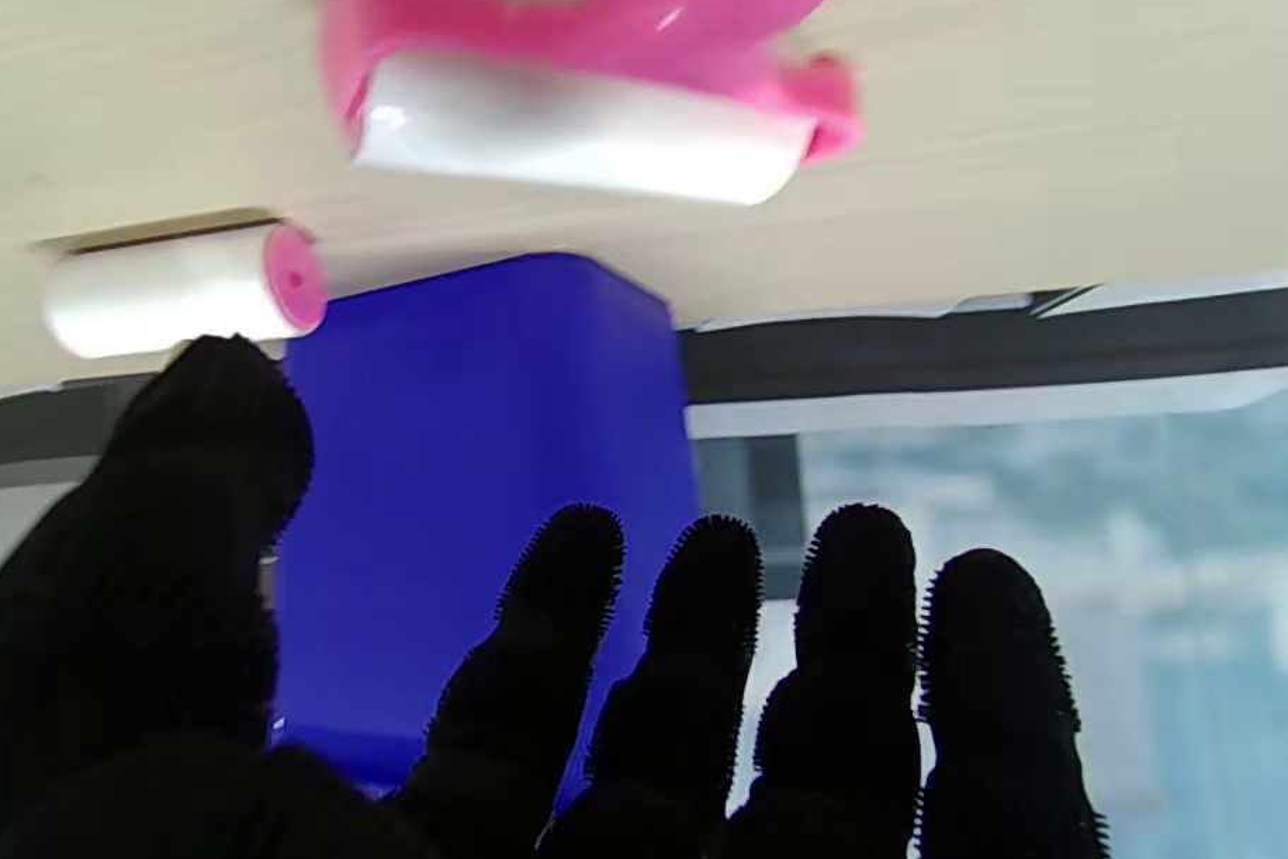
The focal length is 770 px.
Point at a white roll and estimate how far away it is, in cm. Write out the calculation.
Position in the image: (151, 294)
Opposite edges: (44, 309), (321, 275)
Size in pixels = sqrt((321 - 44)^2 + (309 - 275)^2) = 279 px
Actual size ≈ 11.0 cm
Distance from the camera = focal length * actual size / size in pixels = 770 * 11.0 / 279 = 30.4 cm
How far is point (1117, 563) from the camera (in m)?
0.549
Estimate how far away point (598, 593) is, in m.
0.132
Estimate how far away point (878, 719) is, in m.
0.106
